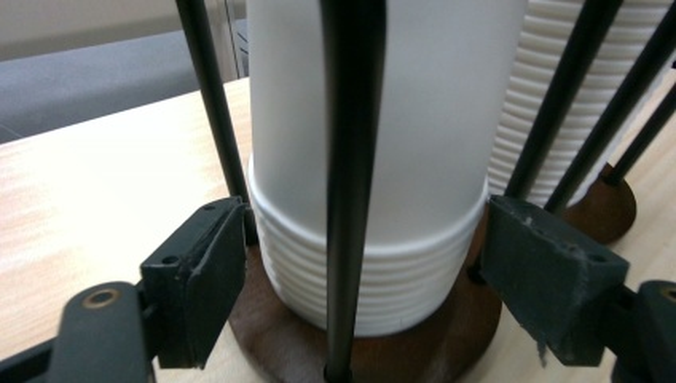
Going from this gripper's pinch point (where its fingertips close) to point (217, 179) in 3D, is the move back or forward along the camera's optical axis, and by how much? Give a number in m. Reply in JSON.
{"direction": "forward", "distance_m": 0.076}

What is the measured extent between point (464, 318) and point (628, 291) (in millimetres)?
47

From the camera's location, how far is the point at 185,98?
0.260 metres

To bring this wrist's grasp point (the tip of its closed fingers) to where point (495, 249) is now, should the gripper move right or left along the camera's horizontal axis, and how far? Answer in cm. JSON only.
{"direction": "right", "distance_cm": 3.1}

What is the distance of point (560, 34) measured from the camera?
108 mm

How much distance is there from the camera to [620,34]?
10.4 cm

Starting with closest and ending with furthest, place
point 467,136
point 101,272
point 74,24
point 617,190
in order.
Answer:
1. point 467,136
2. point 101,272
3. point 617,190
4. point 74,24

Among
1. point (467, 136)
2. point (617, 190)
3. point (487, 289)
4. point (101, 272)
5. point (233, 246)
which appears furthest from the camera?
point (617, 190)

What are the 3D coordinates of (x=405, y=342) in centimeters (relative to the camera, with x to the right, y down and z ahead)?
(1.9, 4.2, 9.6)

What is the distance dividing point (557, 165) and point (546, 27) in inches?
1.88

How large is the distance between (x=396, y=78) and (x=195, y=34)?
0.199 ft

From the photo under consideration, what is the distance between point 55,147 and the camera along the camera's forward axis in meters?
0.209

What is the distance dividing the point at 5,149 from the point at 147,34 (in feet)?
4.126

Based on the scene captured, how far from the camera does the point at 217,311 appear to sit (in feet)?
0.255

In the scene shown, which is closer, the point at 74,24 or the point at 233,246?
the point at 233,246

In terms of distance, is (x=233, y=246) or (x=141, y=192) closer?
(x=233, y=246)

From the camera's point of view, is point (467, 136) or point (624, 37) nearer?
point (467, 136)

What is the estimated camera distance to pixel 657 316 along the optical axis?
2.10 inches

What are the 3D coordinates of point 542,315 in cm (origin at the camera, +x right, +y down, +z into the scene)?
(4.3, 2.6, 7.3)

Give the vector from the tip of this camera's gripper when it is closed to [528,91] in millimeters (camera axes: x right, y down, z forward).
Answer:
(58, -43, 9)

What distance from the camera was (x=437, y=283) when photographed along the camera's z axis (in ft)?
0.288

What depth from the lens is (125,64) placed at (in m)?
1.778

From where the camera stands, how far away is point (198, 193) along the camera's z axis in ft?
0.592

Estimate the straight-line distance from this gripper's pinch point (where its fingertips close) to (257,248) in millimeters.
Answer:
44

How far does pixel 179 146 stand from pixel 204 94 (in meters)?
0.131

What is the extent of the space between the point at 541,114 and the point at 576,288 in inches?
1.73

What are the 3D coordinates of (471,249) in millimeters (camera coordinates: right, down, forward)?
(50, 22, 131)
